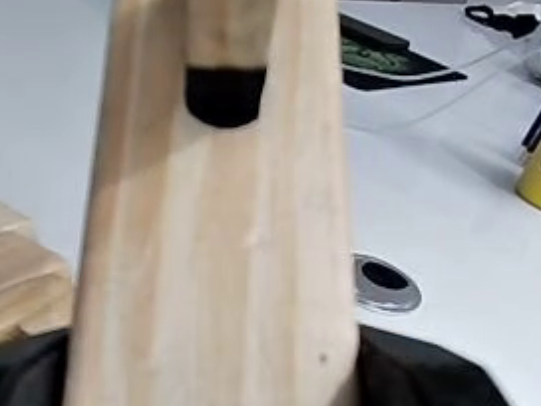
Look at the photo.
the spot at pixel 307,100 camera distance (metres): 0.103
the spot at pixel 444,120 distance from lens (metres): 0.713
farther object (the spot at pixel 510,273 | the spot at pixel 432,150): spot at pixel 432,150
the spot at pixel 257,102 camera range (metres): 0.097
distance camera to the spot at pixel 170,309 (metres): 0.081
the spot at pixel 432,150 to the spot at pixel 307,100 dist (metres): 0.529
